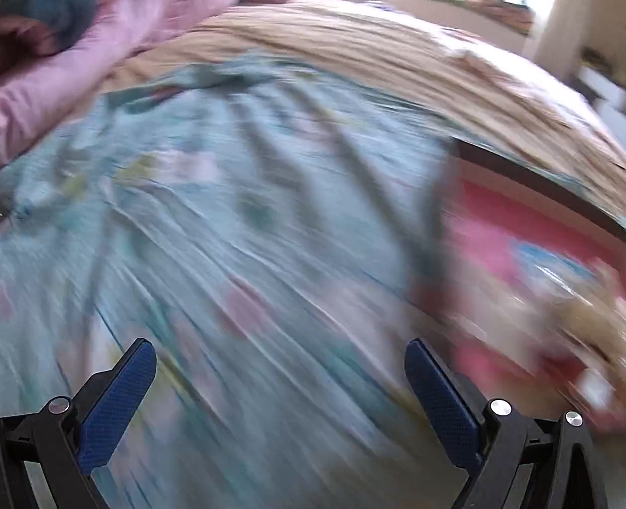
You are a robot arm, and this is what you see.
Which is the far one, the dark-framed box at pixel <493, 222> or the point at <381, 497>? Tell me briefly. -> The dark-framed box at pixel <493, 222>, I'd say.
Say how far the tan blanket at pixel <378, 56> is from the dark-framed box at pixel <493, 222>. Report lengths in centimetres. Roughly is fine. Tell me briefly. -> About 46 centimeters apart.
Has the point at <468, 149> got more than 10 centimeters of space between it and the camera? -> yes
